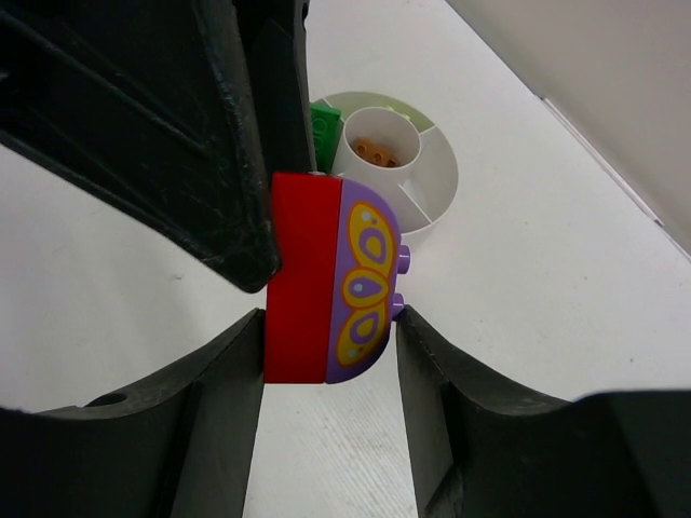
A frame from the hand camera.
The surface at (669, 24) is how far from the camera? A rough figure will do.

18 inches, roughly.

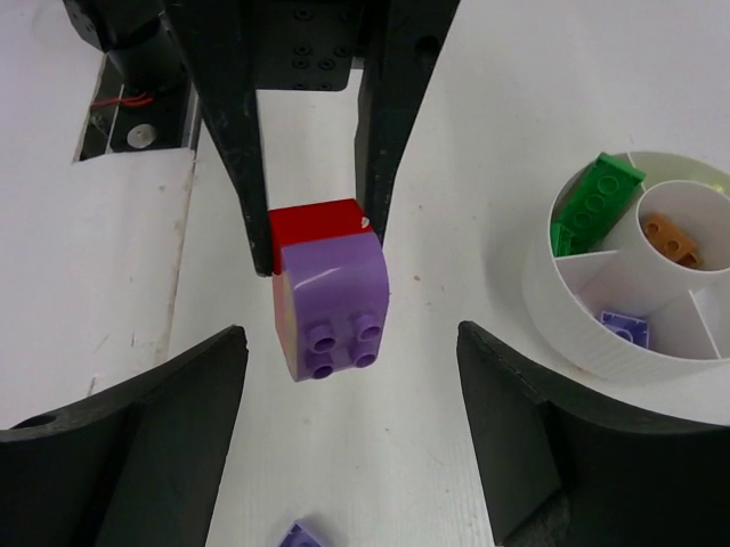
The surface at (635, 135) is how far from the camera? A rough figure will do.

17 inches, roughly.

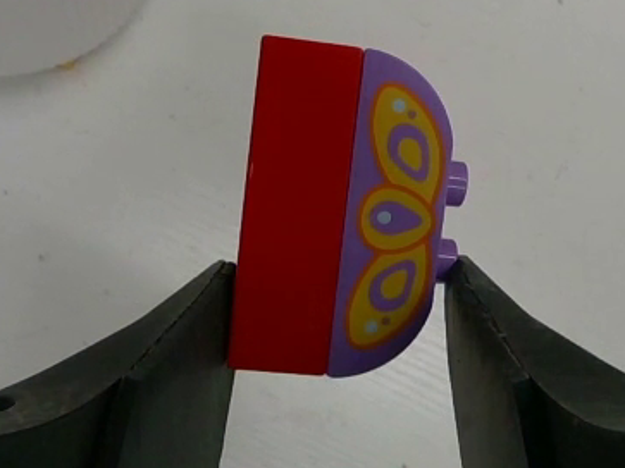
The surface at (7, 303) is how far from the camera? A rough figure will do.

12 inches, roughly.

